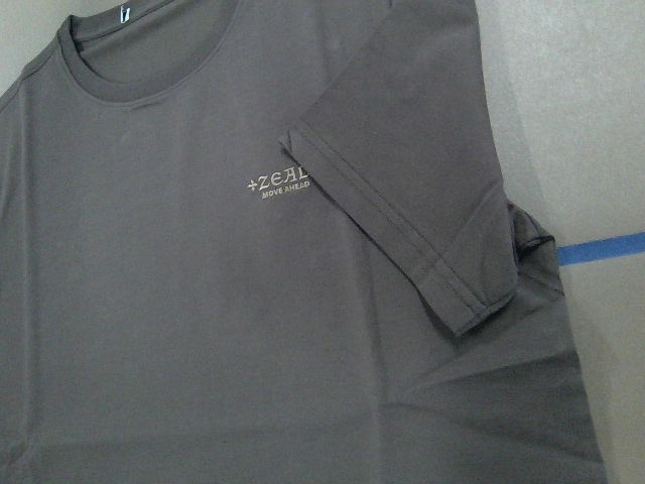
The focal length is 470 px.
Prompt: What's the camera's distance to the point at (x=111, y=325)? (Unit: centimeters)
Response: 35.0 cm or so.

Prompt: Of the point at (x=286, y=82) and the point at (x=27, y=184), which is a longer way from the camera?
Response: The point at (x=27, y=184) is more distant.

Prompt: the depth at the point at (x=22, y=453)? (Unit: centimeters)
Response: The camera is 36.2 cm from the point at (x=22, y=453).

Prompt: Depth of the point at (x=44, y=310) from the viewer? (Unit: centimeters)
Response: The point at (x=44, y=310) sits about 37.9 cm away.

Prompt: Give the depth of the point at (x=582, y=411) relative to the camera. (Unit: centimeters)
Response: Roughly 22.6 cm from the viewpoint.

